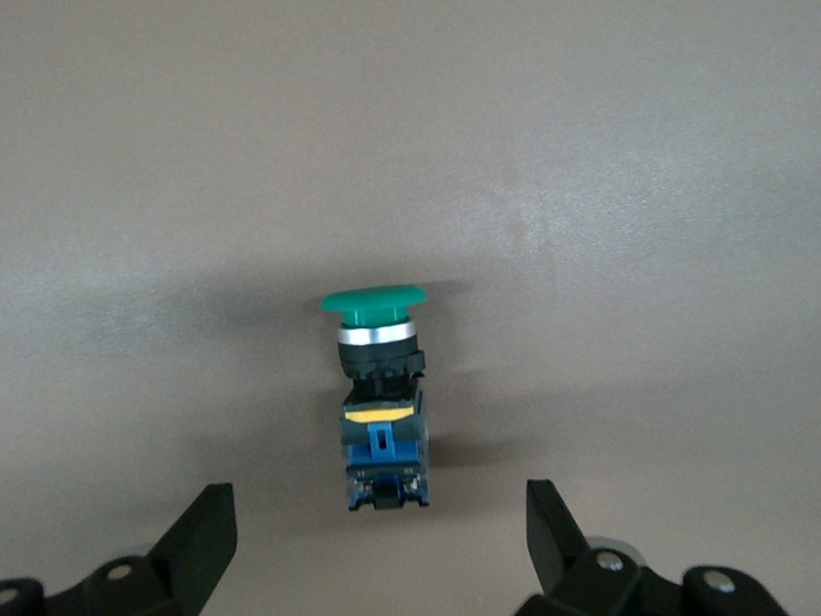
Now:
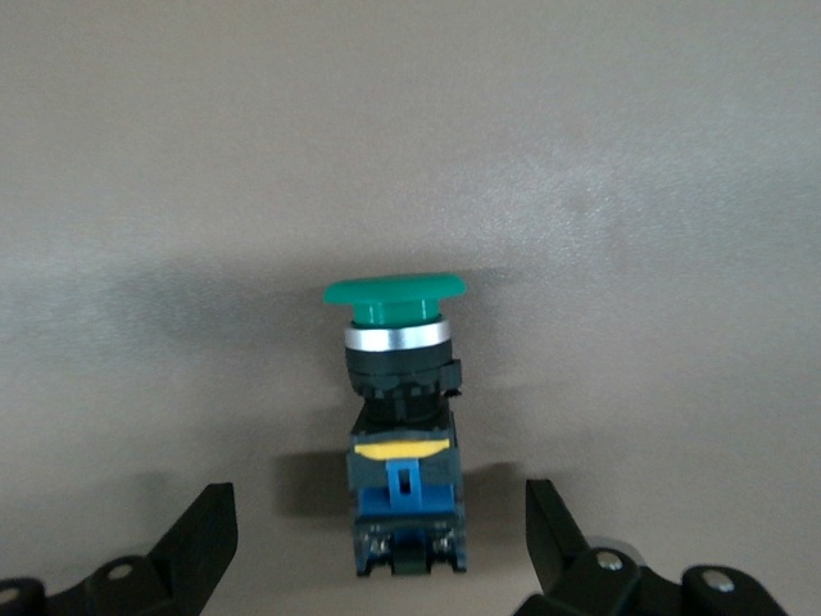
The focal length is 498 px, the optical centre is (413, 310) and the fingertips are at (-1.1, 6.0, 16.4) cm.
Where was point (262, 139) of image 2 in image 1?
[272, 184]
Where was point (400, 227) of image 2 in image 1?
[380, 250]
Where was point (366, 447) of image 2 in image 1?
[353, 414]
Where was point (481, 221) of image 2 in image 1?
[441, 244]
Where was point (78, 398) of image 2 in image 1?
[135, 385]
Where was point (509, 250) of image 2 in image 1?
[464, 266]
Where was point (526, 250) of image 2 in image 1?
[477, 266]
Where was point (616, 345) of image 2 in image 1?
[549, 338]
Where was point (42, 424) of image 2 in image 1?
[108, 406]
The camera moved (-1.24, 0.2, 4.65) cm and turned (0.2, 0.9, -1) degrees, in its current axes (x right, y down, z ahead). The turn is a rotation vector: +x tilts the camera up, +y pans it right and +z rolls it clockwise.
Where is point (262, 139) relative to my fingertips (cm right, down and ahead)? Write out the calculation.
In image 1: (272, 184)
Lens distortion: small
With the camera's turn undone = (272, 184) rotated by (-0.2, -0.9, 1) degrees = (266, 183)
Disparity in y = 183 - 139 = 44 px
Pixels from centre = 183 - 310 = -127 px
Depth = (focal length * move down - pixels from centre * move ahead) / disparity = (498 * 0.2 - (-127) * 4.65) / 44 = (99.6 - (-590.55)) / 44 = 690.15 / 44 = 15.7 cm
Right of the camera = (x - centre x) * depth / focal length = (262 - 413) * 15.7 / 498 = -4.8 cm
Down from the camera = (y - centre y) * depth / focal length = (139 - 310) * 15.7 / 498 = -5.4 cm
Offset = (right, down, depth) - fingertips = (-4.8, -5.4, 15.7) - (-1.1, 6.0, 16.4) = (-3.7, -11.4, -0.7) cm
Between the fingers? no
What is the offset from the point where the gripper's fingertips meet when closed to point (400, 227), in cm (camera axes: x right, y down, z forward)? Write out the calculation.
In image 1: (380, 250)
Lens distortion: small
With the camera's turn undone = (380, 250) rotated by (-0.2, -0.9, 1) degrees = (373, 251)
Disparity in x = 373 - 400 = -27 px
Pixels from centre = 373 - 413 = -40 px
Depth = (focal length * move right - pixels from centre * move ahead) / disparity = (498 * (-1.24) - (-40) * 4.65) / (-27) = (-617.52 - (-186)) / (-27) = -431.52 / (-27) = 16.0 cm
Right of the camera = (x - centre x) * depth / focal length = (400 - 413) * 16.0 / 498 = -0.4 cm
Down from the camera = (y - centre y) * depth / focal length = (227 - 310) * 16.0 / 498 = -2.7 cm
Offset = (right, down, depth) - fingertips = (-0.4, -2.7, 16.0) - (-1.1, 6.0, 16.4) = (0.7, -8.7, -0.4) cm
Between the fingers? no
